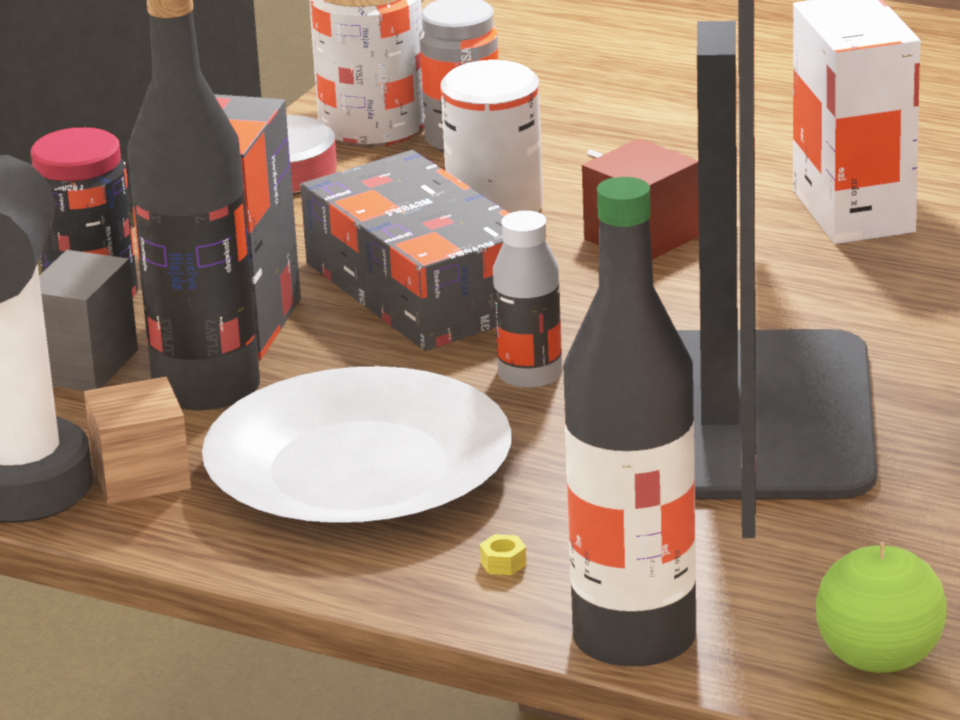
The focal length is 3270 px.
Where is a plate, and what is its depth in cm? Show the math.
Position in the image: (356, 444)
Opposite edges: (204, 444), (509, 444)
Apparent size = 509 - 204 = 305 px
Physical size ≈ 20.4 cm
Distance = focal length × physical size / apparent size = 3270 × 20.4 / 305 = 218.7 cm
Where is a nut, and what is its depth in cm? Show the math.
Position in the image: (503, 554)
Opposite edges: (480, 555), (525, 555)
Apparent size = 525 - 480 = 45 px
Physical size ≈ 2.8 cm
Distance = focal length × physical size / apparent size = 3270 × 2.8 / 45 = 203.5 cm
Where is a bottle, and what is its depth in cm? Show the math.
Position in the image: (191, 225)
Opposite edges: (133, 209), (244, 199)
Apparent size = √((244 - 133)² + (209 - 199)²) = 111 px
Physical size ≈ 7.5 cm
Distance = focal length × physical size / apparent size = 3270 × 7.5 / 111 = 220.9 cm
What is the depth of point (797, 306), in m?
2.36
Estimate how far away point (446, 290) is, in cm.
231.5
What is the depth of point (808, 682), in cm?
194.3
